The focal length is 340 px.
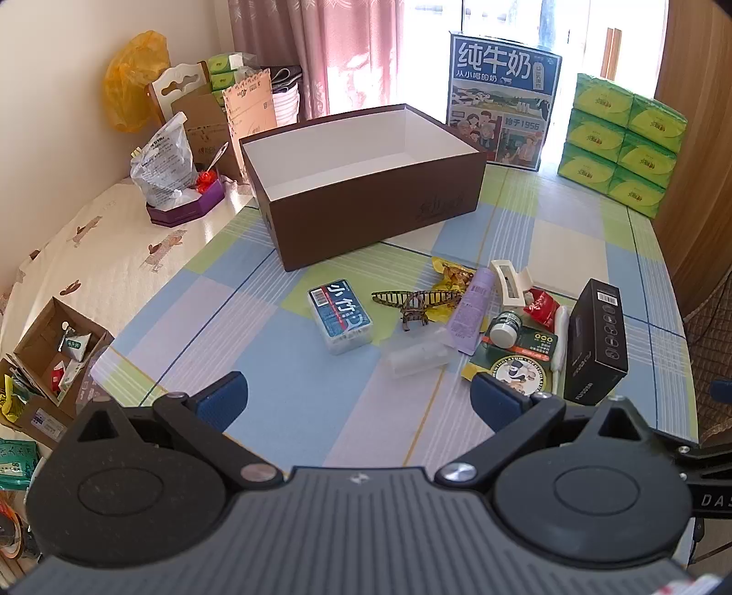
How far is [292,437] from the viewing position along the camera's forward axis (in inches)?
12.34

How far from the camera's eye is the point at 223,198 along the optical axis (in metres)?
1.140

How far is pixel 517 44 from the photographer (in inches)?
18.41

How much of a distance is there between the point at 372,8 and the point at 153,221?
1344 millimetres

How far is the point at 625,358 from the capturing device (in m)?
0.266

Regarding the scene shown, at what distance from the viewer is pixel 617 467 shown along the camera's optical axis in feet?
0.161

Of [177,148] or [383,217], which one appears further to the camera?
[177,148]

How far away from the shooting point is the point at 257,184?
0.440 metres

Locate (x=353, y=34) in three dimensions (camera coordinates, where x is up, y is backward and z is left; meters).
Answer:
(1.278, -1.349, 0.030)

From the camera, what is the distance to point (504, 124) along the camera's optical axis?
601 mm

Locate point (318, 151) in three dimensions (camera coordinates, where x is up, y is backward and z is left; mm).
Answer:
(270, -618, 79)

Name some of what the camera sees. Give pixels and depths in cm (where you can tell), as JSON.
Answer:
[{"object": "clear plastic case", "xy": [417, 359]}, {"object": "striped hair clip", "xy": [412, 305], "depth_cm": 42.2}, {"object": "bag", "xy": [183, 202], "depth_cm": 103.7}, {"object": "blue milk carton box", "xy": [501, 101], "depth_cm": 56.4}, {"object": "black carton", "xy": [595, 341], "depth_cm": 28.3}, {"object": "blue cotton-swab box", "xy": [340, 316], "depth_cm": 37.9}]

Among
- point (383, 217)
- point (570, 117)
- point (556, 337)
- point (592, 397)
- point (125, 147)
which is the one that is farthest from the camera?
point (125, 147)

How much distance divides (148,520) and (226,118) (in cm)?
133.4

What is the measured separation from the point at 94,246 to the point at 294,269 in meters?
1.086

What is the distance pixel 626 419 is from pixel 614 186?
751 mm

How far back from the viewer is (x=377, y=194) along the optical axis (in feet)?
1.458
